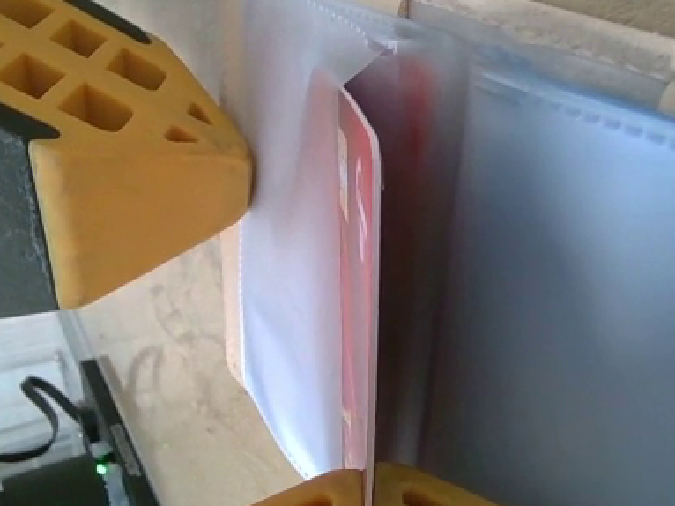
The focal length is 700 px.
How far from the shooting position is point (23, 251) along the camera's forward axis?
0.12m

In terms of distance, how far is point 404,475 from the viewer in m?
0.09

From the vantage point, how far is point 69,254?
0.12 meters

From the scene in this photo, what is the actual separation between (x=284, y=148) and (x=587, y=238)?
0.07m

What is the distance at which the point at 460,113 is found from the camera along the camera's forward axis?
3.59 inches

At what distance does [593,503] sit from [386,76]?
63 millimetres

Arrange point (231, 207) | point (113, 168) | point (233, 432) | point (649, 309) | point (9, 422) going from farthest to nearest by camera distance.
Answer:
1. point (9, 422)
2. point (233, 432)
3. point (231, 207)
4. point (113, 168)
5. point (649, 309)

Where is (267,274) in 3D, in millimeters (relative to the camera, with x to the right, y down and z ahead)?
(-15, 4, 146)

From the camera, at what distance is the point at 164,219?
0.13m

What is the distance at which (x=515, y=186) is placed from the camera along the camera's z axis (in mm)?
84

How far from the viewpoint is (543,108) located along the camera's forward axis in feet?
0.26

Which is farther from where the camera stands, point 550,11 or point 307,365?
point 307,365

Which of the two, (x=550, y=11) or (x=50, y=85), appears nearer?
(x=550, y=11)

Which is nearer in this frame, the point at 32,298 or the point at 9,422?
the point at 32,298

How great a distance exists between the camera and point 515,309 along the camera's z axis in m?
0.09

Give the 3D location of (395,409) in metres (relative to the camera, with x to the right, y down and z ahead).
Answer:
(0.010, 0.026, 0.117)

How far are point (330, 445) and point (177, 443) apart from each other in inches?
7.04

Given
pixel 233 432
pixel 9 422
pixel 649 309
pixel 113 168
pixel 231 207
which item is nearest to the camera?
pixel 649 309

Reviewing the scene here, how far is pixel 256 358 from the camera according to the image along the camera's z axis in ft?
0.52

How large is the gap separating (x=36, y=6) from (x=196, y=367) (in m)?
0.14

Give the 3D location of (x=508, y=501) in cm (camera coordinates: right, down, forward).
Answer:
(2.4, 3.5, 9.7)

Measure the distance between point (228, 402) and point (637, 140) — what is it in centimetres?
17.1

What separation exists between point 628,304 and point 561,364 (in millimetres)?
14
